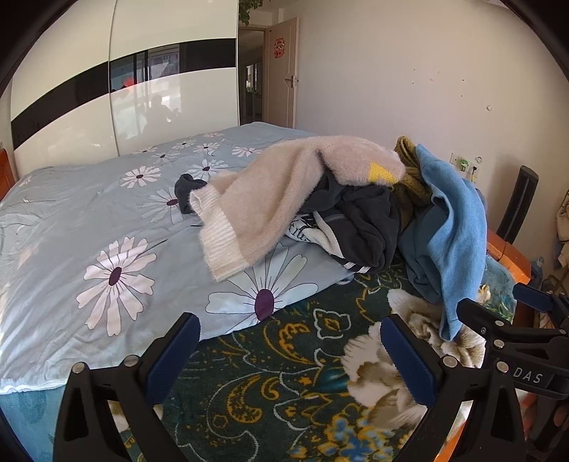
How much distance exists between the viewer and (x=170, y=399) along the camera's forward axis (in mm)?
183

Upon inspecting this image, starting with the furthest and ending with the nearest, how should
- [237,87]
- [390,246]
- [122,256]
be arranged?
[237,87] > [122,256] > [390,246]

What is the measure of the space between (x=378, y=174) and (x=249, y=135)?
3.232 feet

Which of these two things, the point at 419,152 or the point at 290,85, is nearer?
the point at 419,152

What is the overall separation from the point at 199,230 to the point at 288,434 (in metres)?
0.365

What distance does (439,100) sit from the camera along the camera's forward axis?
1.034 m

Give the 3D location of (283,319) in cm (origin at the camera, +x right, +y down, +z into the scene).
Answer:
(-0.5, 9.0, 27.8)

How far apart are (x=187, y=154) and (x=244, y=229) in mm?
759

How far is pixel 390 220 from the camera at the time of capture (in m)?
0.310

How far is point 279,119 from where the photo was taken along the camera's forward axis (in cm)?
275.6

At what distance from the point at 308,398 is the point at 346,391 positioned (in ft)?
0.142

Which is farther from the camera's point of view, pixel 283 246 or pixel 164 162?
pixel 164 162

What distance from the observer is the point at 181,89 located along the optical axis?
117.1 cm

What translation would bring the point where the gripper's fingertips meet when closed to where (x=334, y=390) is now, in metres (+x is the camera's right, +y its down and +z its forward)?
(0.052, 0.121, 0.075)

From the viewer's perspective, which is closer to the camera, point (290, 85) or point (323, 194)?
point (323, 194)

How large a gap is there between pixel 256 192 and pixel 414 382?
32.0cm

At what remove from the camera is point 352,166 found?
0.294m

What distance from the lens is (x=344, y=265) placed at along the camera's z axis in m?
0.330

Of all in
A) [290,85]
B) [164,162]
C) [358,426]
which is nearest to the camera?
[358,426]

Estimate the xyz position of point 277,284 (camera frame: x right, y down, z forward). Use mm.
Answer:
(-14, 46, 296)

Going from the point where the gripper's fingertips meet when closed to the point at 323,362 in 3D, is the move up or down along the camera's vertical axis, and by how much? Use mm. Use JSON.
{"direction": "down", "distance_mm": 97}

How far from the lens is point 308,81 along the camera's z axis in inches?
80.73

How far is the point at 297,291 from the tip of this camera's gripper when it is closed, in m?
0.165

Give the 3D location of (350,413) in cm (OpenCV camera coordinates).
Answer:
(6.8, 17.7, 18.3)

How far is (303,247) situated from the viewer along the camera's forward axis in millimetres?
353

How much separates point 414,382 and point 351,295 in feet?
0.809

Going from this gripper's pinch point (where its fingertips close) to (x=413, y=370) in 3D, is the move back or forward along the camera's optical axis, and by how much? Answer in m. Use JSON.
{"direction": "back", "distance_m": 0.061}
